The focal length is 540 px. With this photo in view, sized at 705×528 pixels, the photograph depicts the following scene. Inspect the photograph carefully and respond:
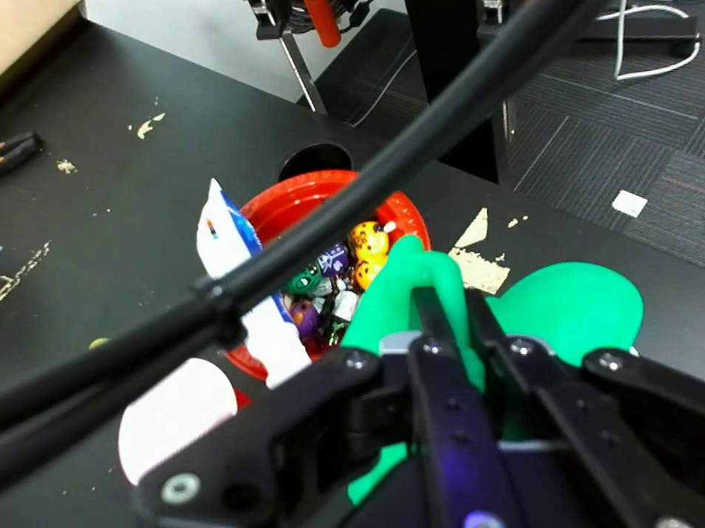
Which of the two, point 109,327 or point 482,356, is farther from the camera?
point 109,327

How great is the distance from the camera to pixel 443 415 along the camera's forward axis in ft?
0.31

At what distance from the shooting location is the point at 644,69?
137.3cm

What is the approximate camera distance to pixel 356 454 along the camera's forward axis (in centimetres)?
12.2

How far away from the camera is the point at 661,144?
126.9 cm

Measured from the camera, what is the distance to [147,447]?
1.025 ft

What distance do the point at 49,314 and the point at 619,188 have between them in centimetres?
118.9

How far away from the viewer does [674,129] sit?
1276 millimetres

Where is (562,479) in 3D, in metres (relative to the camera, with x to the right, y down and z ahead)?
(0.035, 0.036, 0.089)

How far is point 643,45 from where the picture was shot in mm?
1406

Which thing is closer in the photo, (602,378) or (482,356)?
(602,378)

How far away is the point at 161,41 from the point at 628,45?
1.17 m

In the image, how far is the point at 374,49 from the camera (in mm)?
1720

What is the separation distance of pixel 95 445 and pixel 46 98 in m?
0.48

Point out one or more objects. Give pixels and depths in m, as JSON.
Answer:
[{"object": "red bowl", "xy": [272, 209], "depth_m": 0.438}]

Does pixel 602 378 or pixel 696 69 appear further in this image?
pixel 696 69

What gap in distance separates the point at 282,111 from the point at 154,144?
0.15 m

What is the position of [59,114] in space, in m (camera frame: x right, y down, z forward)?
(-0.364, -0.186, 0.667)
